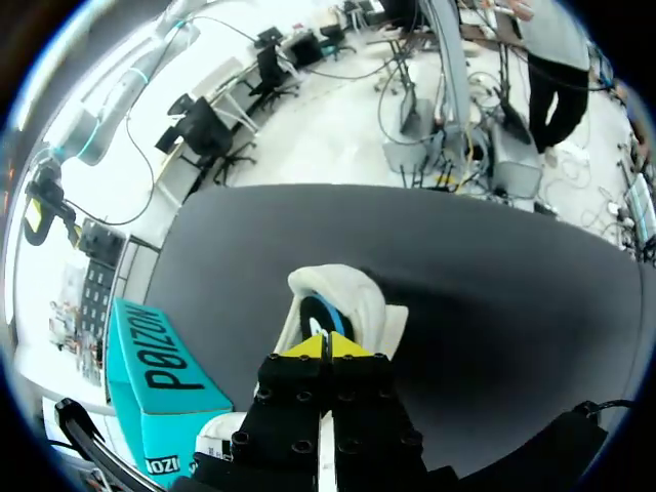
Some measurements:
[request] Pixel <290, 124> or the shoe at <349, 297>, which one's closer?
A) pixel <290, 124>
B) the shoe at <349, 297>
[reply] B
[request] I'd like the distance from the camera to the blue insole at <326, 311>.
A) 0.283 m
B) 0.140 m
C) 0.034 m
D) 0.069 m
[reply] B
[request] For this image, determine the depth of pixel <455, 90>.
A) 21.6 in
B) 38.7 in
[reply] A
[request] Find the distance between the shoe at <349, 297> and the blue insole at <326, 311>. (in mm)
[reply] 18 mm
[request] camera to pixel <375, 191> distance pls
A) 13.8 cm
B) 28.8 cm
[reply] B
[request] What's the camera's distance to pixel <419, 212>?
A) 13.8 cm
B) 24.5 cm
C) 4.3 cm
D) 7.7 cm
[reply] B
